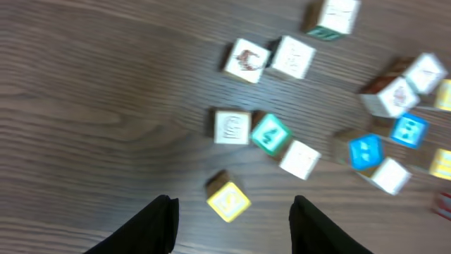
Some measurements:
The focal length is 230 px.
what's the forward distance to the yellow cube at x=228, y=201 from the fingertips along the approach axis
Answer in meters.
0.092

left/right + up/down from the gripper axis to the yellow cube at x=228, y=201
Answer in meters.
right: 0.003, down: 0.084

